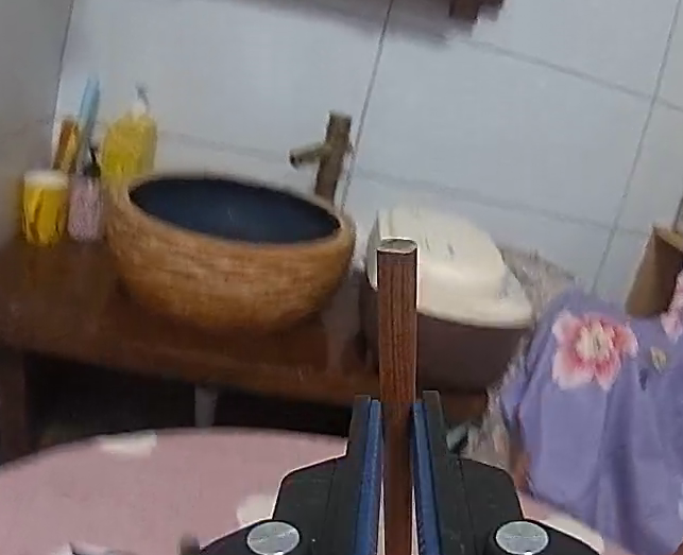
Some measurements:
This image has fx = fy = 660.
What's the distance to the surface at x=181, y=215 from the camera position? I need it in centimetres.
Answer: roughly 107.3 centimetres
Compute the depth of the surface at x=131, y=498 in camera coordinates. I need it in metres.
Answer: roughly 0.566 metres
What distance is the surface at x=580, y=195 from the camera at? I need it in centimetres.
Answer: roughly 130.5 centimetres
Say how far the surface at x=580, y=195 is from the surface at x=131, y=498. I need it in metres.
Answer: roughly 1.088 metres
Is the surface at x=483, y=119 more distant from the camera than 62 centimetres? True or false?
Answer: true
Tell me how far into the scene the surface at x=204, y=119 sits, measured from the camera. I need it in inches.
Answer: roughly 46.5 inches
